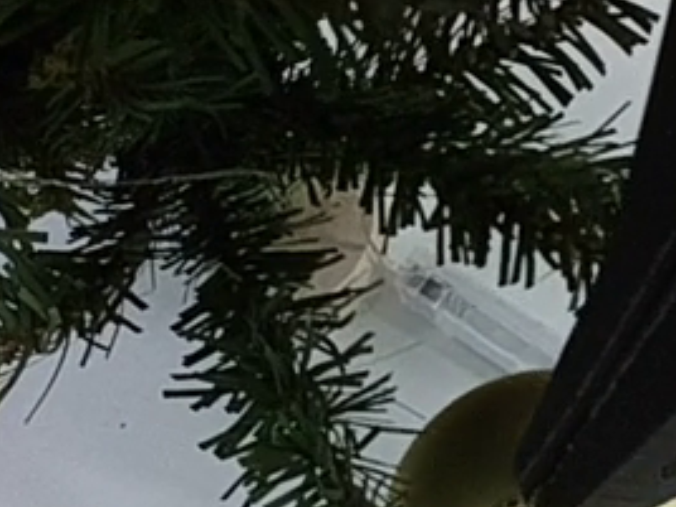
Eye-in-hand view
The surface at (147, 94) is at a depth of 10.4 cm.
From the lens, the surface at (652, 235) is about 8.6 cm away.
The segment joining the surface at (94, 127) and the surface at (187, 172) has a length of 7.0 cm.
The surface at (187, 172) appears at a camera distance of 17.6 cm.
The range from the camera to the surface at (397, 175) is 16.1 cm.
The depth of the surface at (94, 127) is 10.6 cm.
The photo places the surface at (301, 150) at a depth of 17.1 cm.
